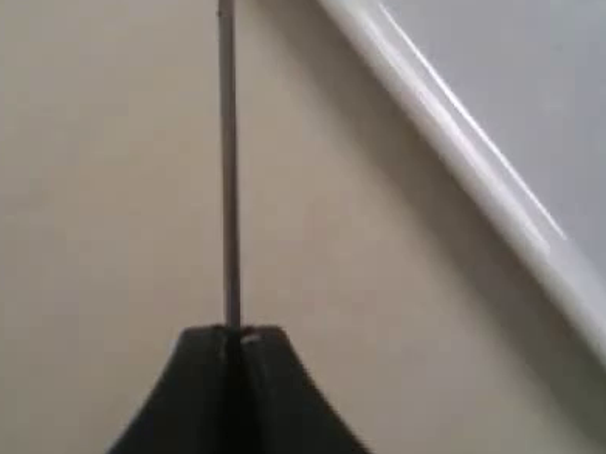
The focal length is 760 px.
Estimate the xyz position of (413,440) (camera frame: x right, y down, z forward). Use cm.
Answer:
(3.1, 6.2, 23.1)

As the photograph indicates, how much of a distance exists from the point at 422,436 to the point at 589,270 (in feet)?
0.229

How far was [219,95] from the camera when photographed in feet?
0.785

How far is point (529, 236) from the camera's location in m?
0.233

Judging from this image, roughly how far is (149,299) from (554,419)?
0.403 ft

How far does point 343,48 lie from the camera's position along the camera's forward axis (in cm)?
24.5

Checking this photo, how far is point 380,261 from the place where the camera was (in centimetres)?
23.7

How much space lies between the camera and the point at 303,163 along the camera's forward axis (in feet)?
0.783

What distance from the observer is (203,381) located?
0.097 meters

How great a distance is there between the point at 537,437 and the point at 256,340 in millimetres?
150

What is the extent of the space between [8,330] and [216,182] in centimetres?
7.7

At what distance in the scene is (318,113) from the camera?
0.791 feet

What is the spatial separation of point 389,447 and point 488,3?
14.0cm

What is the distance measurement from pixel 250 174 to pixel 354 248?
0.039 metres

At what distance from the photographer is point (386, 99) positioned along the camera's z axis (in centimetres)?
24.3

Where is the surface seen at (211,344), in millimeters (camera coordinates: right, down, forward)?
(-13, 17, 108)

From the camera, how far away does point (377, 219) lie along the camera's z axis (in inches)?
9.38

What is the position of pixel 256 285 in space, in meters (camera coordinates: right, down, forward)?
(-0.014, 0.018, 0.233)
